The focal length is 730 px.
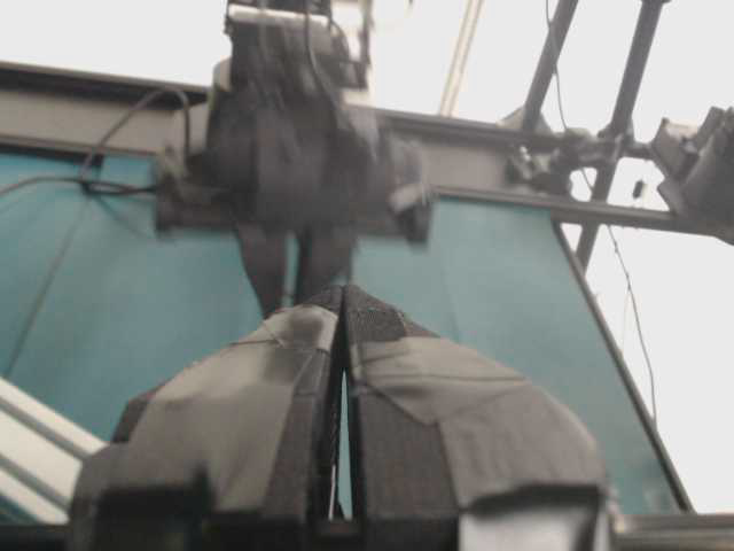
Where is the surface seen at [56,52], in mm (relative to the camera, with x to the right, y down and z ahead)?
(-541, -399, 1331)

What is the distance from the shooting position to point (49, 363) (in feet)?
1.651

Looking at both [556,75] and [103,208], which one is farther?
[556,75]

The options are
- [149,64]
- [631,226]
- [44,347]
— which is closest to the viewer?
[44,347]

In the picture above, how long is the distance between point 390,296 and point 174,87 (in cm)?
41.2

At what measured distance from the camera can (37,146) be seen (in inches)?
28.57

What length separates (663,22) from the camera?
0.817 metres

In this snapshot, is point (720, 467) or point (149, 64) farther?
point (149, 64)

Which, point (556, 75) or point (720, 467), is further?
point (556, 75)

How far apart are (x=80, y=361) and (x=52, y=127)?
0.352 metres

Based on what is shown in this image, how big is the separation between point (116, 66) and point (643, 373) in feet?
3.676

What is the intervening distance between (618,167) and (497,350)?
0.419 m

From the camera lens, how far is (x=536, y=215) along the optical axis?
0.797 meters

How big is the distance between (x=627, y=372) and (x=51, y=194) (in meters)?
0.532

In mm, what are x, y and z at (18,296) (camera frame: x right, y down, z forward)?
(-252, 20, 551)

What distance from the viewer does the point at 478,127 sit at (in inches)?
37.02

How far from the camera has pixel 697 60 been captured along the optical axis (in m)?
1.289

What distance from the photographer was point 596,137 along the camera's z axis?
0.874 meters

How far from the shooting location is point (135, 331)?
0.544m

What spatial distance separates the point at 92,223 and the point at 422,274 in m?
0.298

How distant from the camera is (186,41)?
1361 millimetres

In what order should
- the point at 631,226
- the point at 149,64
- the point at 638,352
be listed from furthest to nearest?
1. the point at 149,64
2. the point at 631,226
3. the point at 638,352

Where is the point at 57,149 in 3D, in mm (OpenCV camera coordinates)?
(-295, -121, 730)
